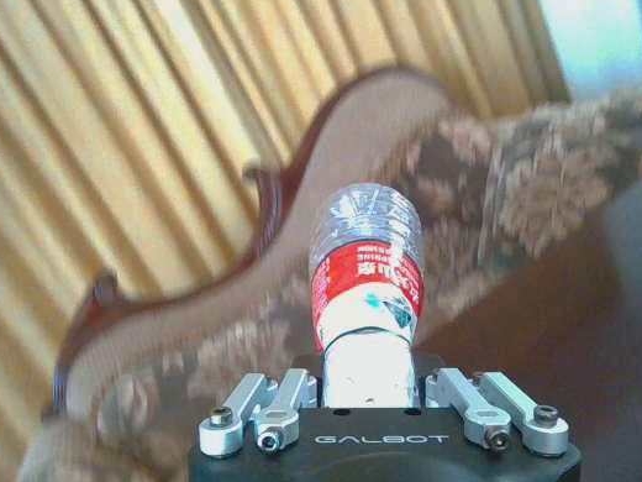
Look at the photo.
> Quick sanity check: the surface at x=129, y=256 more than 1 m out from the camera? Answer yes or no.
Yes
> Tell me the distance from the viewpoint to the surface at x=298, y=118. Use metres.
Approx. 2.22 m
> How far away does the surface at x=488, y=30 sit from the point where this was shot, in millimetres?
Approx. 2520 mm
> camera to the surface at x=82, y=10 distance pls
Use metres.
Approx. 1.84 m
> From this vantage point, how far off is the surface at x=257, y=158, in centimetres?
Approx. 205 cm
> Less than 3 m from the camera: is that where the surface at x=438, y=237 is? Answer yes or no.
Yes
